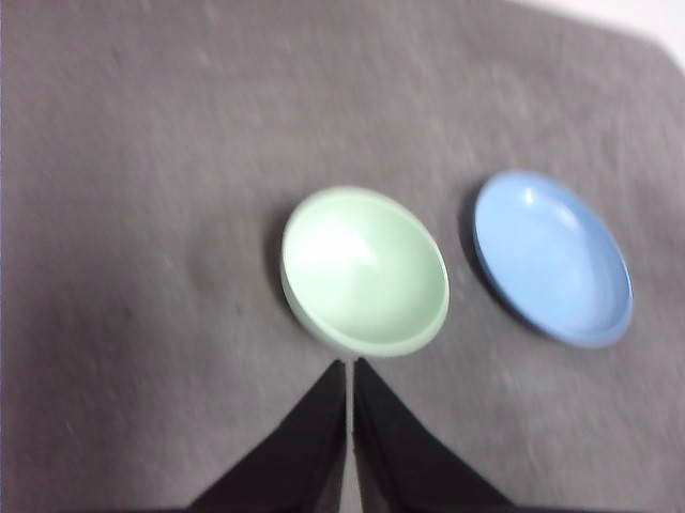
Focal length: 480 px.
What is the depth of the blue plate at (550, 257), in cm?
48.2
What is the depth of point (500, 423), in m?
0.411
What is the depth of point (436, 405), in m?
0.394
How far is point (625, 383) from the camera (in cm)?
49.8
